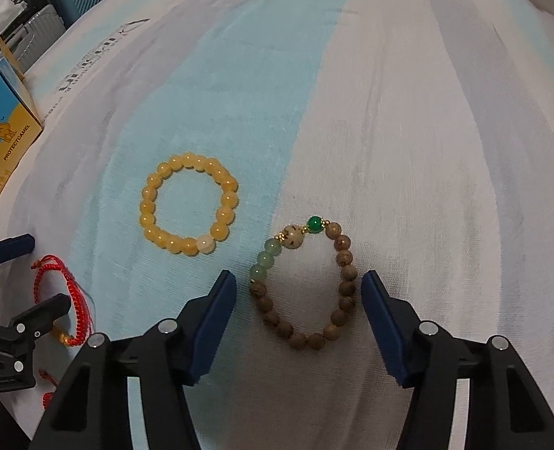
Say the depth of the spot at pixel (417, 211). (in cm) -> 13.5 cm
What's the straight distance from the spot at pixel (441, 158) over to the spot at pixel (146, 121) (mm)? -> 229 mm
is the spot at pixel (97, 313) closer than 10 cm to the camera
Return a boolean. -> false
